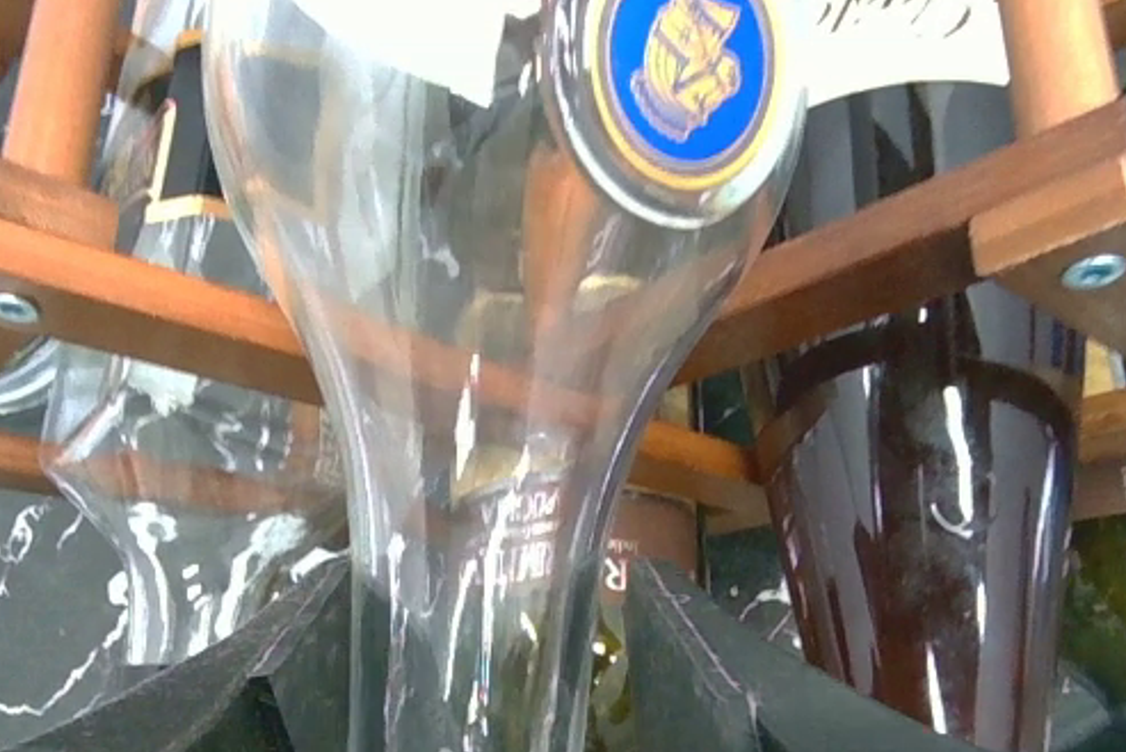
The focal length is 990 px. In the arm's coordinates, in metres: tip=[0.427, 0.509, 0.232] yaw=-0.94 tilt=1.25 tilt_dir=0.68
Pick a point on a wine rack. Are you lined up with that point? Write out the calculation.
Wine rack: pixel (1063, 218)
Where the gripper would land, going straight down: (491, 578)
Error right in the image ≈ 0.077 m
Error up in the image ≈ 0.034 m
Image right, in the arm's axes = (cos(yaw), sin(yaw)) = (cos(-0.94), sin(-0.94)) = (0.590, -0.808)
Image up, in the arm's axes = (-sin(yaw), cos(yaw)) = (0.808, 0.590)
Move = error right × image right + error up × image up = 0.077 × (0.590, -0.808) + 0.034 × (0.808, 0.590) = (0.073, -0.042) m
New position = tip + move = (0.427, 0.509) + (0.073, -0.042) = (0.500, 0.467) m
Distance to move = √(0.073² + (-0.042)²) = 0.084 m
Lined up (within 0.02 m)? 0.084 ≥ 0.02, so no
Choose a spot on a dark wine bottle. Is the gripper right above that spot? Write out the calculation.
Dark wine bottle: pixel (917, 440)
Where the gripper would land, going straight down: (491, 578)
Error right in the image ≈ 0.077 m
Error up in the image ≈ 0.034 m
Image right, in the arm's axes = (cos(yaw), sin(yaw)) = (cos(-0.94), sin(-0.94)) = (0.590, -0.808)
Image up, in the arm's axes = (-sin(yaw), cos(yaw)) = (0.808, 0.590)
Move = error right × image right + error up × image up = 0.077 × (0.590, -0.808) + 0.034 × (0.808, 0.590) = (0.073, -0.042) m
New position = tip + move = (0.427, 0.509) + (0.073, -0.042) = (0.500, 0.467) m
Distance to move = √(0.073² + (-0.042)²) = 0.084 m
Lined up (within 0.02 m)? 0.084 ≥ 0.02, so no
